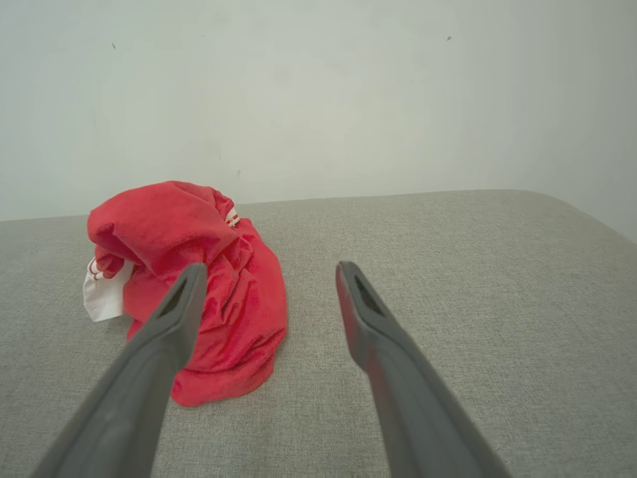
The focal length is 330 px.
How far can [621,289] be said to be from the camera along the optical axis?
294 millimetres

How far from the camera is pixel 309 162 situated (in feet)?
2.184

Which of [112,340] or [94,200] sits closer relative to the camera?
[112,340]

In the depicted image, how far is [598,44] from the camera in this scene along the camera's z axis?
598mm

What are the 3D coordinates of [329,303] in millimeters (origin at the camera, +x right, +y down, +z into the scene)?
(9, 55, 276)

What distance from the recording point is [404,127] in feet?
2.116

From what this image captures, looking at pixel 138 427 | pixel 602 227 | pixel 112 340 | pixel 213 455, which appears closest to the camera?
pixel 138 427

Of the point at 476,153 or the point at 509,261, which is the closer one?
the point at 509,261

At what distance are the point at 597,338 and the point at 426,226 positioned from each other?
0.619 ft

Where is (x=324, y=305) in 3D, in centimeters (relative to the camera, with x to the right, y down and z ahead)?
(0.5, 5.7, 27.3)

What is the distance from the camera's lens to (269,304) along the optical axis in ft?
0.764

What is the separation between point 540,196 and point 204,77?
585 mm

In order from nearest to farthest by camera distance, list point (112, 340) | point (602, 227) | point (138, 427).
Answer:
point (138, 427)
point (112, 340)
point (602, 227)

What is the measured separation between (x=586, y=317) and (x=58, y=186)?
2.950 feet

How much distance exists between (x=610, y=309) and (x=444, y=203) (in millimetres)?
228

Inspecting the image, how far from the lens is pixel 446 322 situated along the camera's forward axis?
257 mm

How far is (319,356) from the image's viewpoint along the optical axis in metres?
0.232

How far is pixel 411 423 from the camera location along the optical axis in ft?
0.204

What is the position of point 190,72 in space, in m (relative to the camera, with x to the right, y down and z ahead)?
(-0.231, -0.301, 0.582)

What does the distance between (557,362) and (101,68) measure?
0.769m

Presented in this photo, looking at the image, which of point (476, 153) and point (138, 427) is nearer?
point (138, 427)

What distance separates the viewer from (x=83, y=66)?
56.5cm
